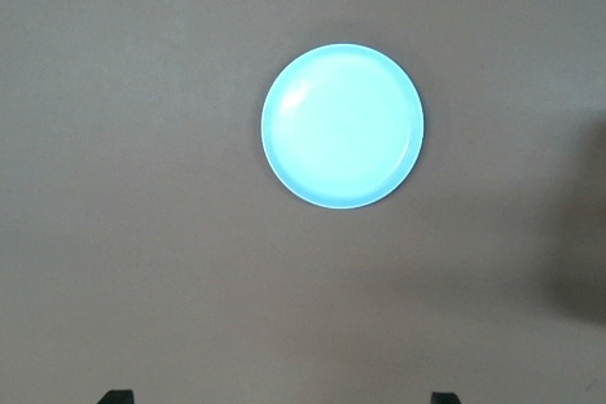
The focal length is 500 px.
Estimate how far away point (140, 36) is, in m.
0.585
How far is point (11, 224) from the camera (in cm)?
63.8
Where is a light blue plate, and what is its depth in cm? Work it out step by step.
Location: (342, 124)
Edges: (342, 44), (342, 207)
Size in the image = 207 - 44 = 163 px
Actual size ~ 18.5 cm
Distance from the camera = focal length * actual size / size in the image = 500 * 18.5 / 163 = 56.7 cm
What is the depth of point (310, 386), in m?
0.657
